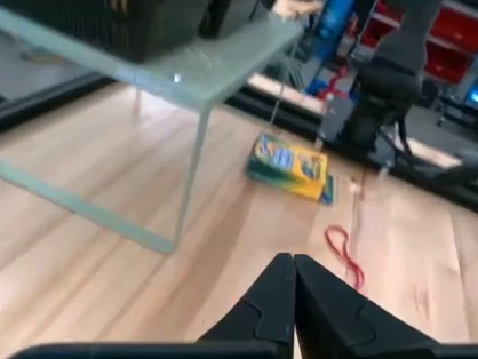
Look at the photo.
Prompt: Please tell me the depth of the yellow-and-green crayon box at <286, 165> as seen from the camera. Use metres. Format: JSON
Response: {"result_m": 0.46}

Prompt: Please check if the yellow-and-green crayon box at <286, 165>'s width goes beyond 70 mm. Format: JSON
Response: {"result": true}

